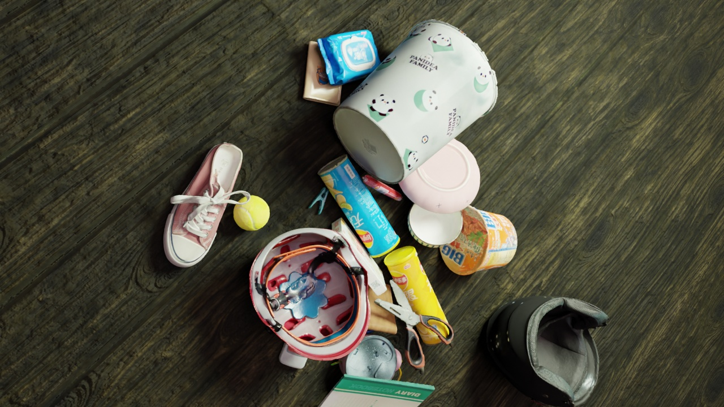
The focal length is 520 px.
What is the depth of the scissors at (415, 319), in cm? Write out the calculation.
Edges: (389, 285), (453, 334)
Actual span across the view: about 16.5 cm
Span in pixels = sqrt((453 - 389)^2 + (334 - 285)^2) = 81 px
Depth = focal length * actual span / span in pixels = 520 * 16.5 / 81 = 105.9 cm
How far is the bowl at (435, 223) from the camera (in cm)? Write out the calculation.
Edges: (407, 224), (462, 224)
Actual span across the view: about 11.9 cm
Span in pixels = 462 - 407 = 55 px
Depth = focal length * actual span / span in pixels = 520 * 11.9 / 55 = 112.5 cm
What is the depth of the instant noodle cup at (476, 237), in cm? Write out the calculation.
Edges: (439, 248), (516, 248)
Actual span across the view: about 17.1 cm
Span in pixels = 516 - 439 = 77 px
Depth = focal length * actual span / span in pixels = 520 * 17.1 / 77 = 115.5 cm
